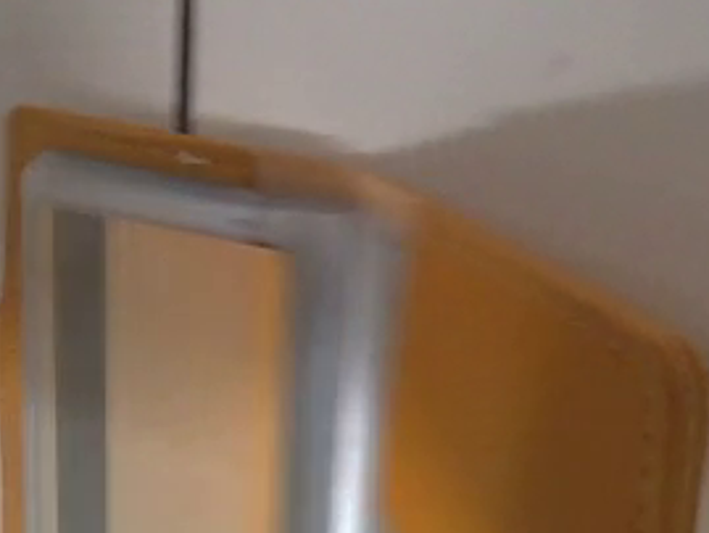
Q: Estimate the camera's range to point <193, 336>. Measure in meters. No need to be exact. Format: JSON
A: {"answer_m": 0.16}
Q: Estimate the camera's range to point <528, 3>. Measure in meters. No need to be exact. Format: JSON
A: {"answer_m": 0.13}
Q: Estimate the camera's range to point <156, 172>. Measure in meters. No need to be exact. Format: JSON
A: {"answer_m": 0.17}
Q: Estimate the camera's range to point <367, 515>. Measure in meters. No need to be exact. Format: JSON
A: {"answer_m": 0.15}
